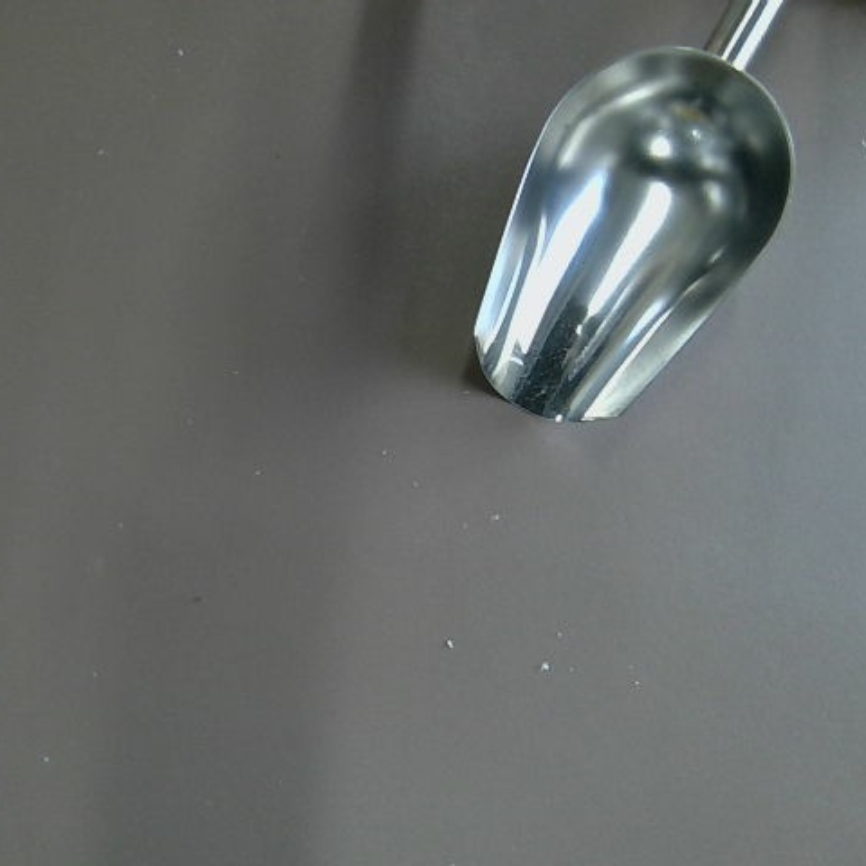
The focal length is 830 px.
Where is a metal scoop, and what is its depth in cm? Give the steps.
Pixel: (655, 181)
Endpoints: (494, 384), (743, 73)
Size in pixels = √((743 - 494)² + (384 - 73)²) = 398 px
True size ≈ 14.7 cm
Distance = focal length × true size / size in pixels = 830 × 14.7 / 398 = 30.7 cm
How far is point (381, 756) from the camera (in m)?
0.340
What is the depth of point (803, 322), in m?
0.353
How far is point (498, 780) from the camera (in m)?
0.338
